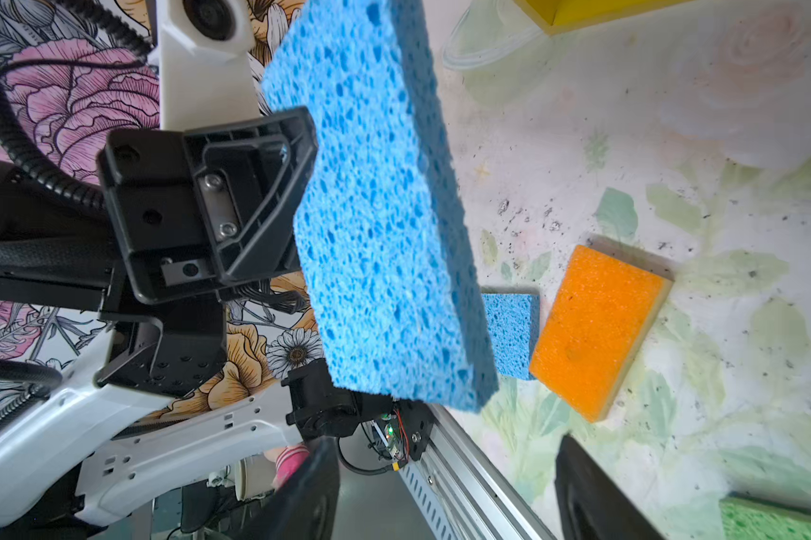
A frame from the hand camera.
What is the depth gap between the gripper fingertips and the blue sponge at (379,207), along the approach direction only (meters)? 0.035 m
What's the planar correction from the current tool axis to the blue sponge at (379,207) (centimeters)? left: 1.9 cm, then up: 6.0 cm
